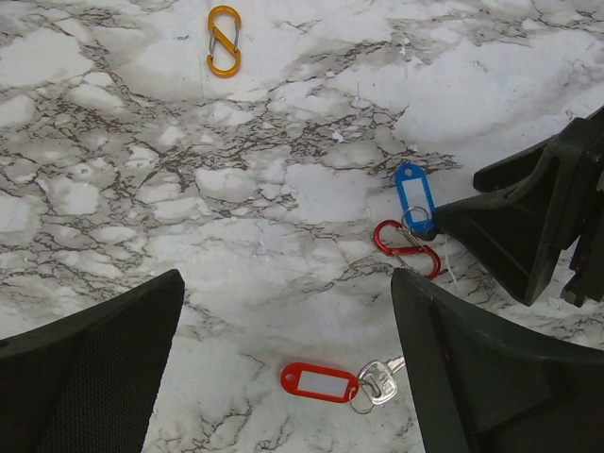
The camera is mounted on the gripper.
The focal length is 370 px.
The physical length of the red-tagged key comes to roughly 1.9 in.
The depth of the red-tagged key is 8.9 in.
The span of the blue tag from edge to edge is 0.9 in.
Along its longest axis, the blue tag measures 1.9 in.
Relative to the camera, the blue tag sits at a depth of 10.1 in.
